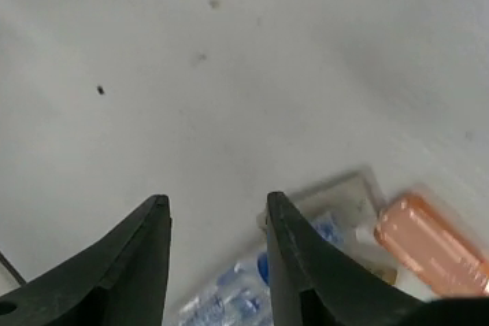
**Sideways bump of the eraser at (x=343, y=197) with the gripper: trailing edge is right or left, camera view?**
left

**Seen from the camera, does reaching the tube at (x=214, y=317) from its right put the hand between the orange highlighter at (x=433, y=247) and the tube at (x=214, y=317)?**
yes

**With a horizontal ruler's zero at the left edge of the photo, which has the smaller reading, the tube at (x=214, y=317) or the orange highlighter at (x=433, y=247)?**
the tube

